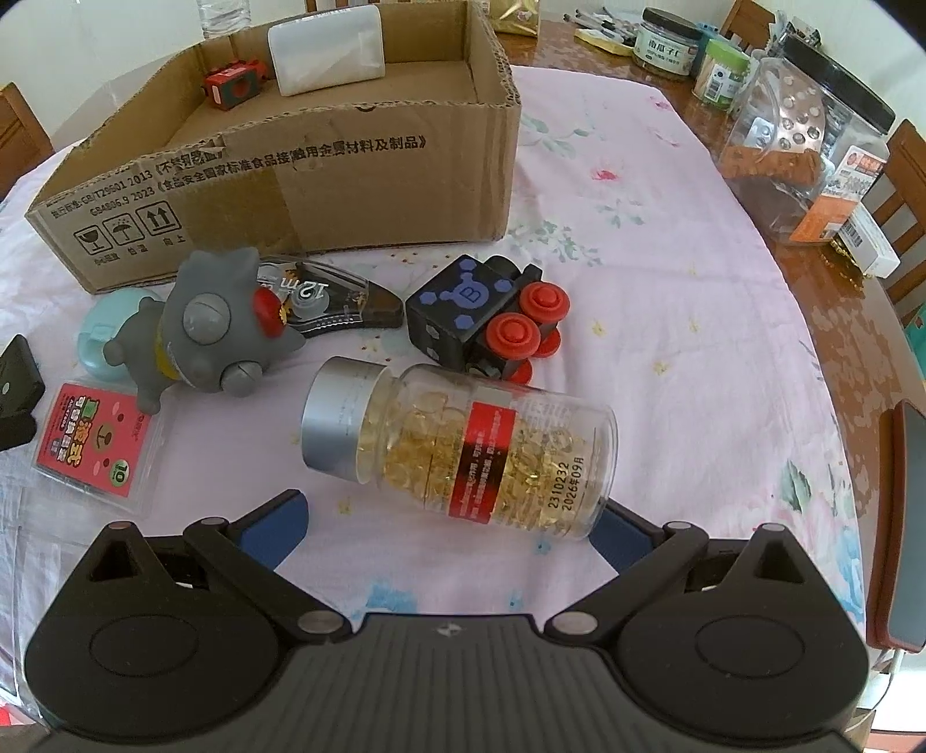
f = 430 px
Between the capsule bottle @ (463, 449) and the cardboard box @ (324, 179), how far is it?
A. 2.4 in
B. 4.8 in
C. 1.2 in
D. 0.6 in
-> B
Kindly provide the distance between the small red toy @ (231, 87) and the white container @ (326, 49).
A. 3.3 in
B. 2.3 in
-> A
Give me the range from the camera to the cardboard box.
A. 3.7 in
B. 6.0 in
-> B
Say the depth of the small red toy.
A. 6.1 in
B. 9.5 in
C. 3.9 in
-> B
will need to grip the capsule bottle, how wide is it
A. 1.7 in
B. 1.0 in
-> A
